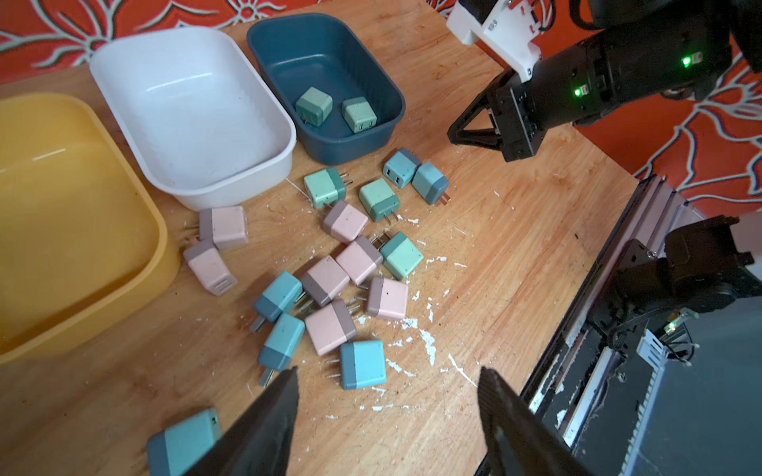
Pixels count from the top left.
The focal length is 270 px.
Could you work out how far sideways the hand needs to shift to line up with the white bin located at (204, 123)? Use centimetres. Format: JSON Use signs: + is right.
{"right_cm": -25.7}

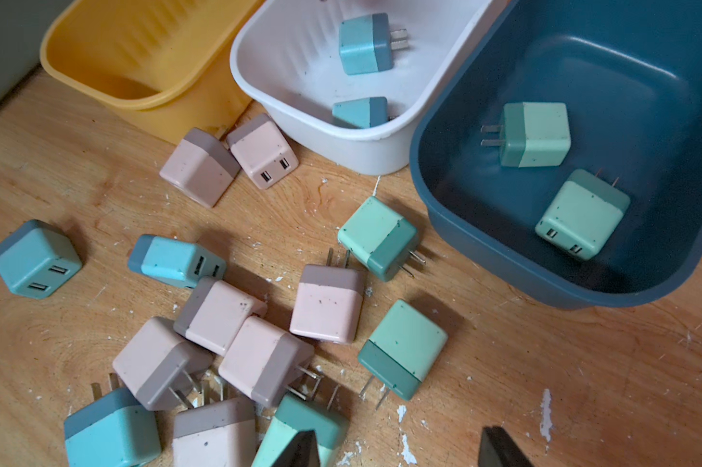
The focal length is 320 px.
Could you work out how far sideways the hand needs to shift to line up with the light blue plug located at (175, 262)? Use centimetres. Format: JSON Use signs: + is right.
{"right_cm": -15.2}

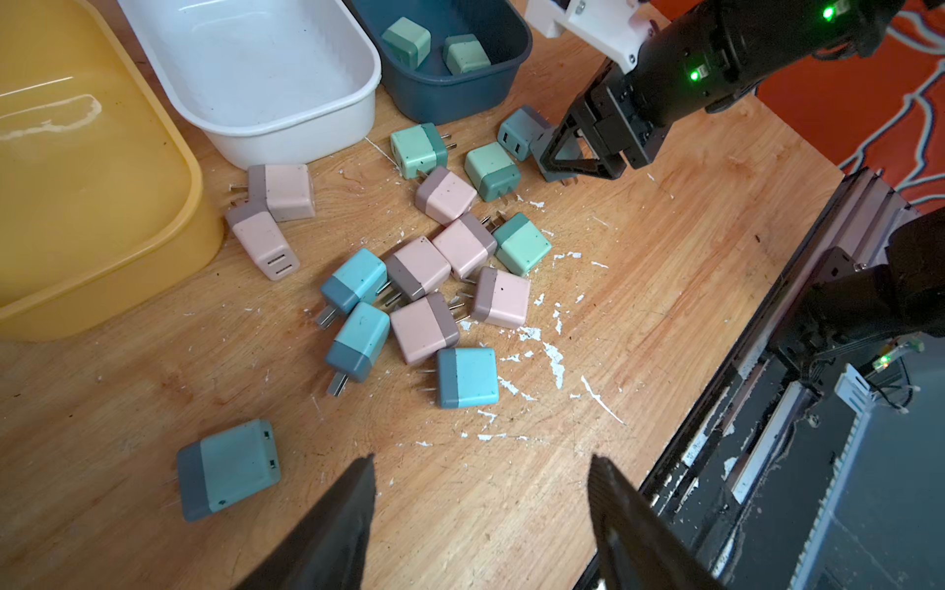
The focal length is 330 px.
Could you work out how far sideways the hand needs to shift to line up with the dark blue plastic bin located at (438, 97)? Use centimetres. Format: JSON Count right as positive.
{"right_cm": -3.8}

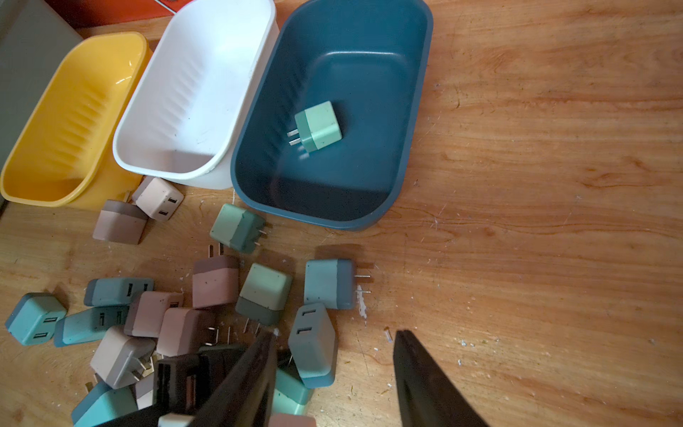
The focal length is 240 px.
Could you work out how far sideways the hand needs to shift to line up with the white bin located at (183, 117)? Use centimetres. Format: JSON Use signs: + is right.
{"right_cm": -22.7}

